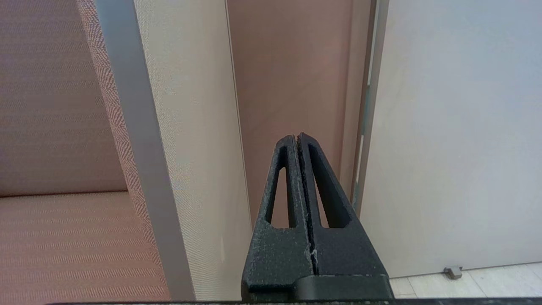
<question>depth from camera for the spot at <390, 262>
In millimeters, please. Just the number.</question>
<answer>823</answer>
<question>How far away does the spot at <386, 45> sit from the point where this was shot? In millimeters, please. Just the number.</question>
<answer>525</answer>
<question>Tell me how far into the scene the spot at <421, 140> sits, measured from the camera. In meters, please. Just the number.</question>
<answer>0.626</answer>
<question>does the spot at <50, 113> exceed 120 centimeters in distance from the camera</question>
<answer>No.</answer>
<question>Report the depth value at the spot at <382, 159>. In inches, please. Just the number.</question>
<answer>25.5</answer>
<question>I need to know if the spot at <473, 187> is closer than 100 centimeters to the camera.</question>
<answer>Yes.</answer>
